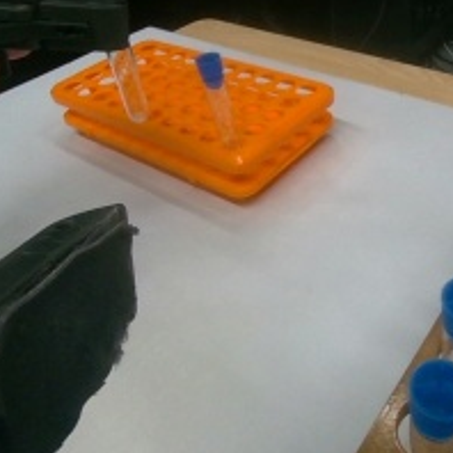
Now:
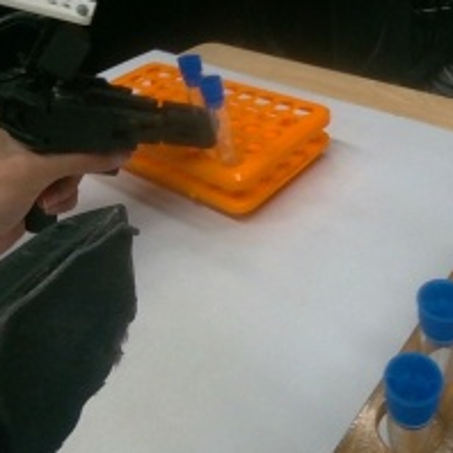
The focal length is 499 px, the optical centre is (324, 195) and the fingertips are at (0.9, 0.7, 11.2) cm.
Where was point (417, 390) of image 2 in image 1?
[446, 401]
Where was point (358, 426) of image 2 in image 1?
[379, 431]
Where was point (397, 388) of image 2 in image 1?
[424, 399]
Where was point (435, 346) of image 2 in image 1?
out of view
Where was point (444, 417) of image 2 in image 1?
out of view
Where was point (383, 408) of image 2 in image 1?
[404, 410]
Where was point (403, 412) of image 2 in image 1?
[430, 425]
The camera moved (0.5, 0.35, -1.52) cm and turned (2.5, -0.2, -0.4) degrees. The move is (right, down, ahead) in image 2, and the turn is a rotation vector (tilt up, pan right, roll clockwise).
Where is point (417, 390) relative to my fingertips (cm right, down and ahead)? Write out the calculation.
Same point in image 1: (446, 401)
Lens distortion: small
Corrected for the turn = (446, 401) rotated by (-2.5, 0.2, 0.4) degrees = (449, 428)
Parallax in y = 428 - 390 = 38 px
Pixels from centre = 428 - 195 = 233 px
Depth = (focal length * move down - pixels from centre * move ahead) / parallax = (499 * 0.35 - 233 * (-1.52)) / 38 = (174.65 - (-354.16)) / 38 = 528.81 / 38 = 13.9 cm
Right of the camera = (x - centre x) * depth / focal length = (417 - 324) * 13.9 / 499 = 2.6 cm
Down from the camera = (y - centre y) * depth / focal length = (390 - 195) * 13.9 / 499 = 5.4 cm
From the fingertips = (right, down, depth) - fingertips = (2.6, 5.4, 13.9) - (0.9, 0.7, 11.2) = (1.7, 4.7, 2.7) cm
Would the fingertips close on that exact spot? no
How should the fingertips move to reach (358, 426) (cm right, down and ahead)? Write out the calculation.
Same point in image 1: (379, 431)
Lens distortion: small
Corrected for the turn = (379, 431) rotated by (-2.5, 0.2, 0.4) degrees = (380, 459)
Parallax in y = 459 - 426 = 33 px
Pixels from centre = 459 - 195 = 264 px
Depth = (focal length * move down - pixels from centre * move ahead) / parallax = (499 * 0.35 - 264 * (-1.52)) / 33 = (174.65 - (-401.28)) / 33 = 575.93 / 33 = 17.5 cm
Right of the camera = (x - centre x) * depth / focal length = (358 - 324) * 17.5 / 499 = 1.2 cm
Down from the camera = (y - centre y) * depth / focal length = (426 - 195) * 17.5 / 499 = 8.1 cm
From the fingertips = (right, down, depth) - fingertips = (1.2, 8.1, 17.5) - (0.9, 0.7, 11.2) = (0.3, 7.4, 6.3) cm
Would the fingertips close on that exact spot? no
